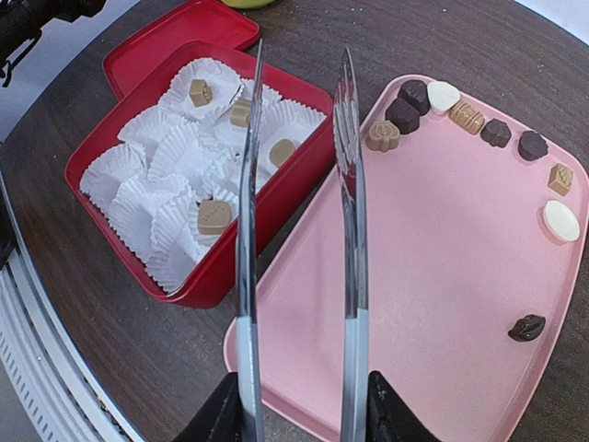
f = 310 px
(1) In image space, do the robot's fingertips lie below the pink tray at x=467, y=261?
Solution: yep
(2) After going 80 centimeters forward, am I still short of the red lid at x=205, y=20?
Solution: nope
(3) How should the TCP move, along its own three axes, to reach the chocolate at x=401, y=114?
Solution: right 8.4 centimeters, then up 7.0 centimeters, then forward 19.5 centimeters
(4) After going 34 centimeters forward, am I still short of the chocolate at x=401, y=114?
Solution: nope
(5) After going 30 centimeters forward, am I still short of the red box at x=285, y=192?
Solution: nope
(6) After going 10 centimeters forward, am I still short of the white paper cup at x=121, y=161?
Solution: yep
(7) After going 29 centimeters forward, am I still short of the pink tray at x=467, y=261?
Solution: nope
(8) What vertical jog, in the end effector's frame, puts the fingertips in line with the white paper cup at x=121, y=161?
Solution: up 3.0 centimeters
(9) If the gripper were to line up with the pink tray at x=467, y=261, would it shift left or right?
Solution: right
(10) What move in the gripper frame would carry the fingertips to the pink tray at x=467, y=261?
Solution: right 12.4 centimeters, then down 2.7 centimeters, then forward 11.8 centimeters
